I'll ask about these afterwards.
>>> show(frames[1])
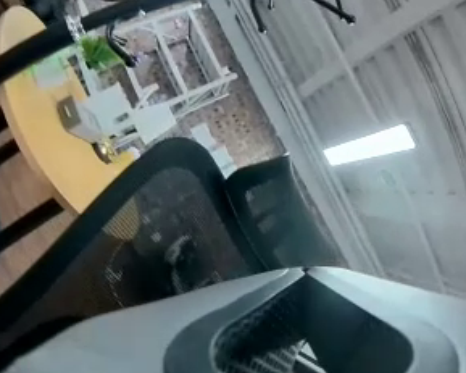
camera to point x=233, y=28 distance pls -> Somewhere near 2.91 meters.
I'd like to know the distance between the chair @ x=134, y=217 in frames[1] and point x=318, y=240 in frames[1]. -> The distance is about 0.36 meters.
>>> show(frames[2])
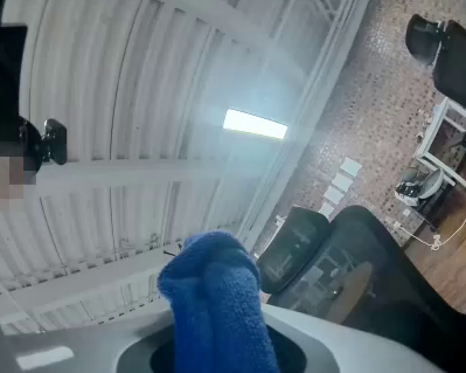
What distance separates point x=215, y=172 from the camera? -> It's 2.37 meters away.
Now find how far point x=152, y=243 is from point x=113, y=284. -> Somewhere around 0.85 meters.
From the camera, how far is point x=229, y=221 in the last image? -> Roughly 3.73 meters.
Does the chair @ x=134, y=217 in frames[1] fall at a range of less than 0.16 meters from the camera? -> No
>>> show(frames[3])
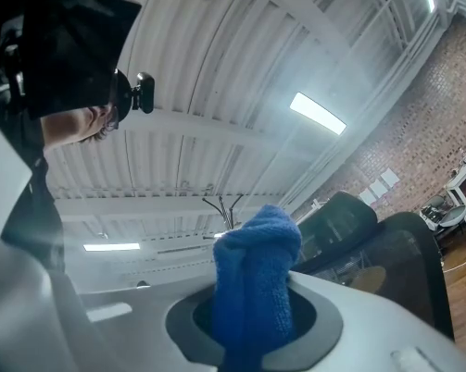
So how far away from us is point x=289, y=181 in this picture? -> Close to 3.26 meters.
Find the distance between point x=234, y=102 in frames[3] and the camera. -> Estimated at 1.65 meters.
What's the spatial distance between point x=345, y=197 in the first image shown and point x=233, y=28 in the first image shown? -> Approximately 2.74 meters.
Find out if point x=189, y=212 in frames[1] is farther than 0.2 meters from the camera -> Yes
